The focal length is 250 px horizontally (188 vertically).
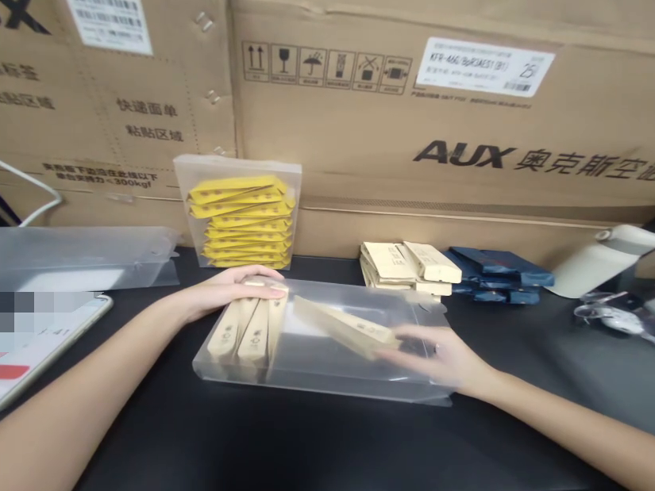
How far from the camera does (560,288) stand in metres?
0.480

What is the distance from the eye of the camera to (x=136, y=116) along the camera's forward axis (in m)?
0.306

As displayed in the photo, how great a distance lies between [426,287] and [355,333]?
6.23 inches

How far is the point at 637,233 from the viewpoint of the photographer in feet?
1.313

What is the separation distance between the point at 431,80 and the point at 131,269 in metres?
0.470

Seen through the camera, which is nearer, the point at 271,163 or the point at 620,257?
the point at 271,163

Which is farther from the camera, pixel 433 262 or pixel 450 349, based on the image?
pixel 433 262

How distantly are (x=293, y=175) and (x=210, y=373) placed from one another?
12.01 inches

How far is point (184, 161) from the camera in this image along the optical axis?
292 millimetres

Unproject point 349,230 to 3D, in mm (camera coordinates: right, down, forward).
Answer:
(40, -35, 447)

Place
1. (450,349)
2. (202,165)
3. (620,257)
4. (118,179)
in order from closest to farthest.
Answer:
(450,349)
(202,165)
(118,179)
(620,257)

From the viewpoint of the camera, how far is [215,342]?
0.220m

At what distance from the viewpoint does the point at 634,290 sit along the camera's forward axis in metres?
0.518

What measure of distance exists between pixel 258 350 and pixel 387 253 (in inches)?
11.01

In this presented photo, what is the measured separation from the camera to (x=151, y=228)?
1.286 feet

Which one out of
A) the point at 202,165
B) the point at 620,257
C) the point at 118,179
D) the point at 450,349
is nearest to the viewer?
the point at 450,349

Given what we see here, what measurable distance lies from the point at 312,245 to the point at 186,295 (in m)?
0.246

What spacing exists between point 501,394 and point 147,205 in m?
0.549

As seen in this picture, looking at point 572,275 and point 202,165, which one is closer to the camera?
point 202,165

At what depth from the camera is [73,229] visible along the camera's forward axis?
0.362m

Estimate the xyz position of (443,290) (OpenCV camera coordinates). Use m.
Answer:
(0.173, 0.090, 0.374)

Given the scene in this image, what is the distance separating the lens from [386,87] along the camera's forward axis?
0.301 metres

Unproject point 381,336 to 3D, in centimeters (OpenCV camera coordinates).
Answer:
(5.7, 12.7, 25.8)
